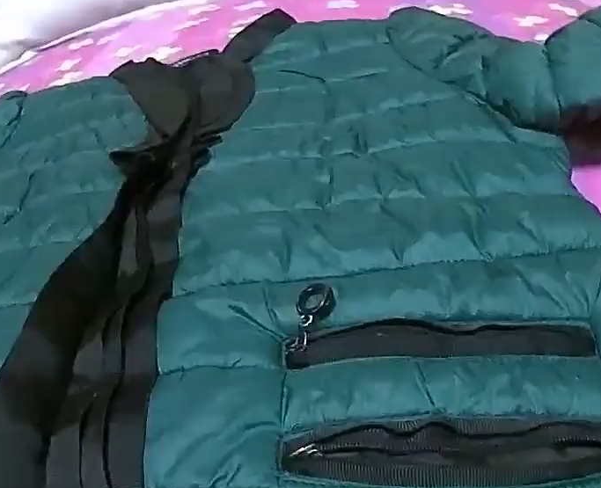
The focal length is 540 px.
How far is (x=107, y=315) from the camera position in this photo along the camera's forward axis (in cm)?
21.4

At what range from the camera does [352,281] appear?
20.3 cm

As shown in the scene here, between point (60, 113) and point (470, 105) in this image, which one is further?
point (60, 113)

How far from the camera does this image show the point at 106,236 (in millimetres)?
246

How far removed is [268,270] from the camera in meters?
0.218

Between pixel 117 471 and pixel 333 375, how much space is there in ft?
0.252

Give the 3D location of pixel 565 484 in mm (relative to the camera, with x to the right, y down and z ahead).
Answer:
(76, 65, 129)

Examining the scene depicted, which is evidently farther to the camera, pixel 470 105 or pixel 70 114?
pixel 70 114

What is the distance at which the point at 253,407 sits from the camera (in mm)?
165

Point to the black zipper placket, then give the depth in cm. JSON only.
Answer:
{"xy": [120, 302], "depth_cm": 21.9}

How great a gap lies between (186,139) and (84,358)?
0.161 meters

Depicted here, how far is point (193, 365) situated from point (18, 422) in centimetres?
6.9

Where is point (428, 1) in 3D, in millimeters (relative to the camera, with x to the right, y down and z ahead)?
(146, -295, 588)

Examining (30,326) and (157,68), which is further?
(157,68)

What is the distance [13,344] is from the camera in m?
0.203

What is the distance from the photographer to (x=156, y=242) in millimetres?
247

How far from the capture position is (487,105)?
11.95 inches

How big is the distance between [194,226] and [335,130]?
0.109 metres
